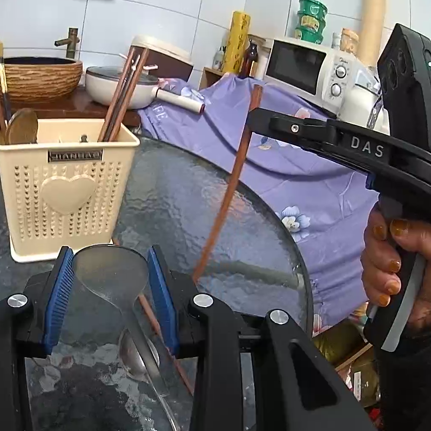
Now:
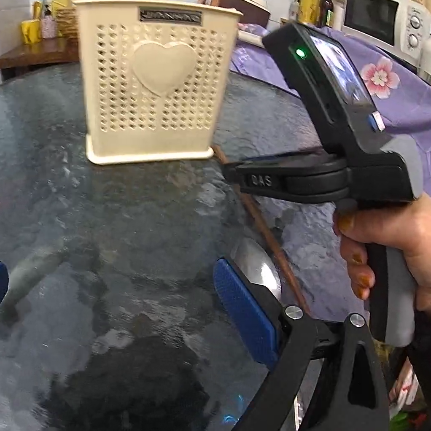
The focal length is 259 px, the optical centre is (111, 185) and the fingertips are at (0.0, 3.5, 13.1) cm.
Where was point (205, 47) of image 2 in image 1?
[104, 176]
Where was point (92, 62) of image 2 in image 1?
[11, 194]
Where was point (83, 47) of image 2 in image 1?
[3, 183]
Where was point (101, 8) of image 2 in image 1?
[17, 154]
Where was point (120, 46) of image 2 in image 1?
[32, 182]
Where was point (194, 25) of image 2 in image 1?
[94, 160]
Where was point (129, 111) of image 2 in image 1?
[41, 225]
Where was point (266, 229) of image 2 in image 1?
[152, 317]
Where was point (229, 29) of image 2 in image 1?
[125, 158]
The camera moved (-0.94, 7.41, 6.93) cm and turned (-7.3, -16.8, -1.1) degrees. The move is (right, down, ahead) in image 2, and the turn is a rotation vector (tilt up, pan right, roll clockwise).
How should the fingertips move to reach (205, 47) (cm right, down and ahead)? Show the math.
In image 1: (104, 176)
Lens distortion: too large to triangulate
Estimated depth ≈ 18.7 cm
Right of the camera ≈ 7.9 cm
Down from the camera ≈ -11.7 cm
Offset = (right, down, depth) - fingertips = (7.9, -11.7, 18.7) - (0.0, 3.5, 13.1) = (7.9, -15.2, 5.6) cm
Between the fingers? no
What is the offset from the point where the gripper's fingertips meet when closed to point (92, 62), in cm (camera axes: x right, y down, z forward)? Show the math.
In image 1: (11, 194)
Lens distortion: too large to triangulate
Estimated depth ≈ 19.2 cm
Right of the camera ≈ -1.5 cm
Down from the camera ≈ -9.9 cm
Offset = (right, down, depth) - fingertips = (-1.5, -9.9, 19.2) - (0.0, 3.5, 13.1) = (-1.5, -13.4, 6.1) cm
Between the fingers? no
